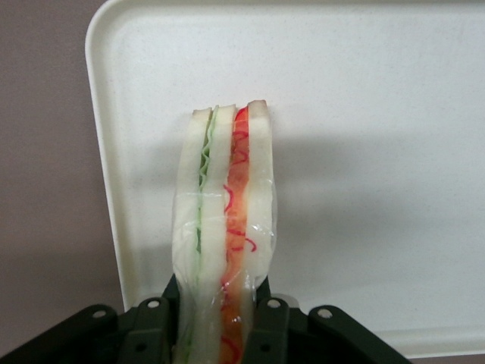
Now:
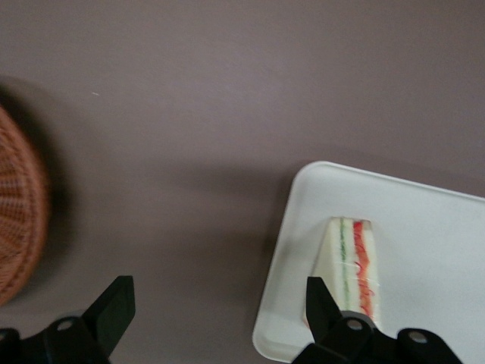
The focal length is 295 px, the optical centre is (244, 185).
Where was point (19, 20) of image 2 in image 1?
out of view
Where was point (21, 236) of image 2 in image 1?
out of view
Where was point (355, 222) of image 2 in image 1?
[237, 111]
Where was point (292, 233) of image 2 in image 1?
[133, 159]
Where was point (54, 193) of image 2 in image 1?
out of view
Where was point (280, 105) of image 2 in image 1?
out of view
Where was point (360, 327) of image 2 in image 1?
on the gripper
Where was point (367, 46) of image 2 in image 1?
out of view
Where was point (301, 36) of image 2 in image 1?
out of view
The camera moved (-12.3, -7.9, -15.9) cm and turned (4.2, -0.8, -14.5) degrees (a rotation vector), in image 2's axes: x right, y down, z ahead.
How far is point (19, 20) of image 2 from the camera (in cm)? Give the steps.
In image 1: out of view, so can't triangulate
Depth ≈ 31.6 cm
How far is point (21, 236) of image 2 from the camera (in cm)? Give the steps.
In image 1: out of view, so can't triangulate
Depth ≈ 35.0 cm
